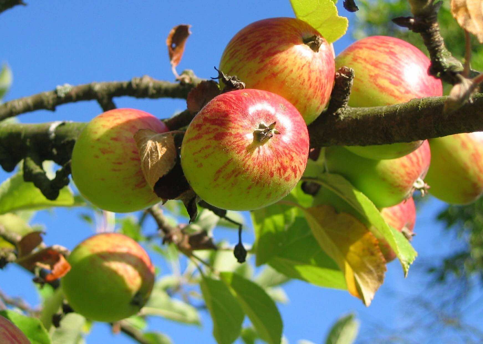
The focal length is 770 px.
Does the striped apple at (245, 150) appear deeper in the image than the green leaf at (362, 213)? no
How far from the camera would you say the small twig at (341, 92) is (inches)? Maybe 16.0 in.
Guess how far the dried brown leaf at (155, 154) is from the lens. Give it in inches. The camera is 14.8 in from the dried brown leaf at (155, 154).
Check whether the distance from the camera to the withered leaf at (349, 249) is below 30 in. yes
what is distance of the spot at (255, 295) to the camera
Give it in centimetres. Around 58.2 cm.
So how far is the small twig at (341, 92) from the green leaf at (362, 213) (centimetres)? It comes to 8.8 cm.
